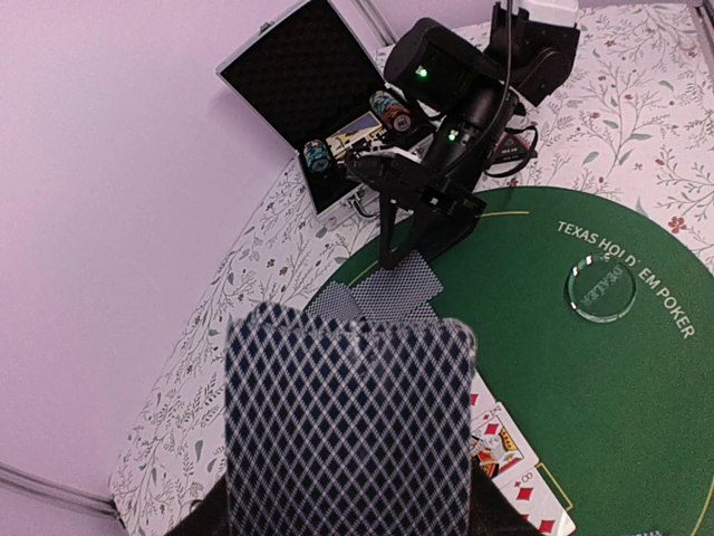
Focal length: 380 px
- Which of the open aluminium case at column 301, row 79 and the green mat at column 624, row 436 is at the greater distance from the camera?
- the open aluminium case
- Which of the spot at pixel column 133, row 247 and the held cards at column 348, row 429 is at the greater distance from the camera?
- the spot at pixel column 133, row 247
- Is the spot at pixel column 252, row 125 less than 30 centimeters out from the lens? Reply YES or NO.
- NO
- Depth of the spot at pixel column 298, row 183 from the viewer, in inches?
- 25.6 inches
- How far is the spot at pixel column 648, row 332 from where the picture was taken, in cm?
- 22.9 centimeters
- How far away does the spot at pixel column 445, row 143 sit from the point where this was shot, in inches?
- 12.5 inches
